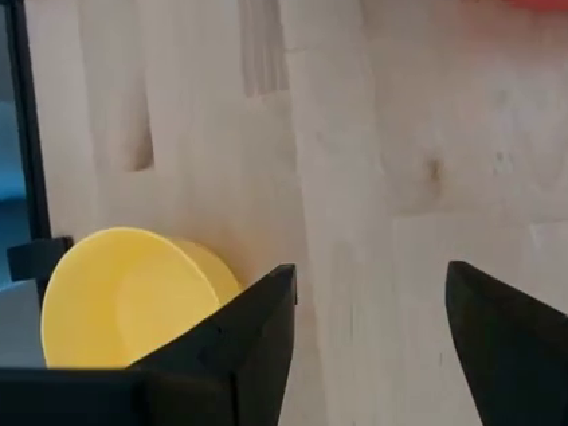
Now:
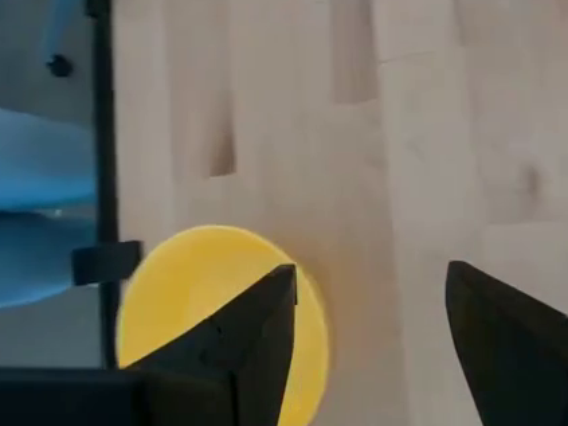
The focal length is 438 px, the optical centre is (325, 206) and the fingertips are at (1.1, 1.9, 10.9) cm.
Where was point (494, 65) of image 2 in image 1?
[398, 56]
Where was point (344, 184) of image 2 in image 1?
[256, 177]
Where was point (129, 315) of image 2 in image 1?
[52, 314]
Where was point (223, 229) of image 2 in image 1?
[129, 230]
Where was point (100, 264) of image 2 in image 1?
[33, 260]
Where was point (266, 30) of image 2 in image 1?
[176, 19]
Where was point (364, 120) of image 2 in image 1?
[272, 113]
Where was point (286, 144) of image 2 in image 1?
[200, 137]
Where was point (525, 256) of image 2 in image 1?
[428, 245]
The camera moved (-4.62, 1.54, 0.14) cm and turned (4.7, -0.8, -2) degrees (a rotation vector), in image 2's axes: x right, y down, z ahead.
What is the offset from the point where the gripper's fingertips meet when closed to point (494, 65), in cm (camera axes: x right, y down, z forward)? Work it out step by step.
In image 1: (398, 56)
Lens distortion: small
With the camera's turn undone = (398, 56) rotated by (-4.7, 0.8, 2) degrees = (407, 97)
Disparity in x = 407 - 494 = -87 px
Pixels from centre = 407 - 325 = 82 px
Depth = (focal length × move right - pixels from centre × move ahead) / disparity = (438 × (-4.62) - 82 × 0.14) / (-87) = (-2023.56 - 11.48) / (-87) = -2035.04 / (-87) = 23.4 cm
Right of the camera = (x - centre x) × depth / focal length = (494 - 325) × 23.4 / 438 = 9.0 cm
Down from the camera = (y - centre y) × depth / focal length = (65 - 206) × 23.4 / 438 = -7.5 cm
Offset = (right, down, depth) - fingertips = (9.0, -7.5, 23.4) - (1.1, 1.9, 10.9) = (7.9, -9.4, 12.5) cm
Between the fingers? no
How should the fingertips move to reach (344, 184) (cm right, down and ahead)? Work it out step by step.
In image 1: (256, 177)
Lens distortion: small
With the camera's turn undone = (256, 177) rotated by (-4.7, 0.8, 2) degrees = (263, 211)
Disparity in x = 263 - 344 = -81 px
Pixels from centre = 263 - 325 = -62 px
Depth = (focal length × move right - pixels from centre × move ahead) / disparity = (438 × (-4.62) - (-62) × 0.14) / (-81) = (-2023.56 - (-8.68)) / (-81) = -2014.88 / (-81) = 24.9 cm
Right of the camera = (x - centre x) × depth / focal length = (344 - 325) × 24.9 / 438 = 1.1 cm
Down from the camera = (y - centre y) × depth / focal length = (184 - 206) × 24.9 / 438 = -1.3 cm
Offset = (right, down, depth) - fingertips = (1.1, -1.3, 24.9) - (1.1, 1.9, 10.9) = (0.0, -3.2, 14.0) cm
Between the fingers? no
